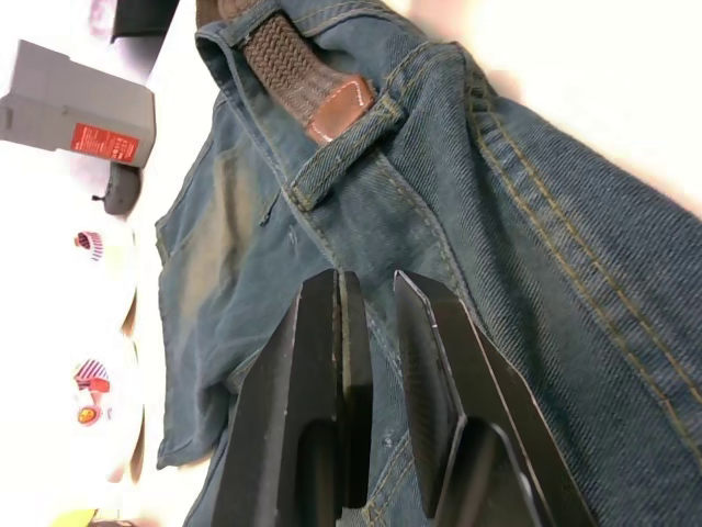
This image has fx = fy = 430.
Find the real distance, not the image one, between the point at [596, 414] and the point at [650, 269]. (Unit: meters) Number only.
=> 0.039
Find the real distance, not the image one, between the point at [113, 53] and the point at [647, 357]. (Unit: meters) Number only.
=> 0.959
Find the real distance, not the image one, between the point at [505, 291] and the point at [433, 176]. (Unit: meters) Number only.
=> 0.048
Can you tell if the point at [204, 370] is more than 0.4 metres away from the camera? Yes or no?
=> no
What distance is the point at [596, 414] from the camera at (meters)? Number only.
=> 0.107
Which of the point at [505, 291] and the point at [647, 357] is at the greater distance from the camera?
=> point at [505, 291]
